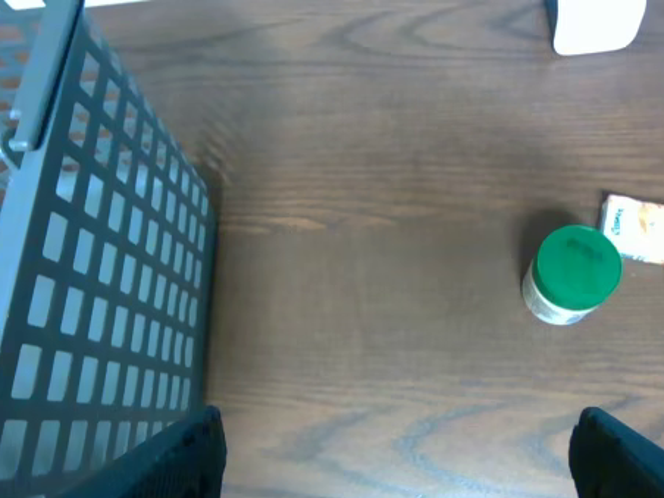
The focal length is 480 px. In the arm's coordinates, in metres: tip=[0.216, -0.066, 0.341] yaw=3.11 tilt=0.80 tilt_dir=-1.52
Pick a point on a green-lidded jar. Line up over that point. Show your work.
Green-lidded jar: pixel (575, 271)
Spot straight below the gripper: (424, 435)
Gap right in the picture ≈ 0.120 m
Gap up in the picture ≈ 0.123 m
Picture right, in the arm's axes = (cos(yaw), sin(yaw)) = (cos(3.11), sin(3.11)) = (-1.000, 0.032)
Picture up, in the arm's axes = (-sin(yaw), cos(yaw)) = (-0.032, -1.000)
Move = gap right · picture right + gap up · picture up = 0.120 · (-1.000, 0.032) + 0.123 · (-0.032, -1.000) = (-0.124, -0.119) m
Goal = tip + move = (0.216, -0.066) + (-0.124, -0.119) = (0.092, -0.185) m
Length of the move = √((-0.124)² + (-0.119)²) = 0.172 m
Already lined up (within 0.02 m)? 0.172 ≥ 0.02, so no
